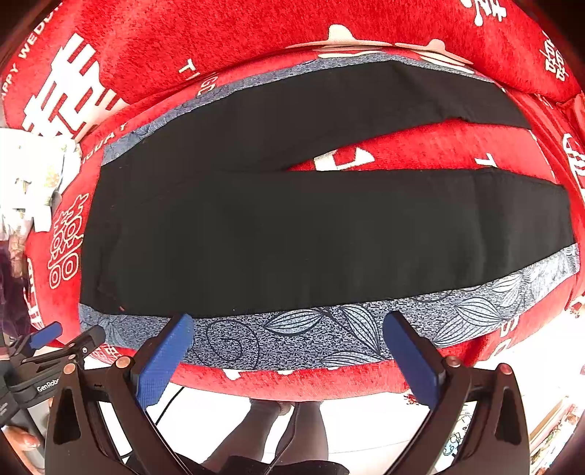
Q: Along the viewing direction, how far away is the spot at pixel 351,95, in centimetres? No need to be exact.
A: 23 centimetres
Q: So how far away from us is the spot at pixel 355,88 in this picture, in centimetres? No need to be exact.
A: 23 centimetres
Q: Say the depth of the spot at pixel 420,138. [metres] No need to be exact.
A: 0.21 metres
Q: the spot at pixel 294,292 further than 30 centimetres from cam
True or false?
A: false
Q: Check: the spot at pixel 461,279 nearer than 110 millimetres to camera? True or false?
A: false
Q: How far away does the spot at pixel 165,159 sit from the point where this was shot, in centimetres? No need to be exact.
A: 26 centimetres
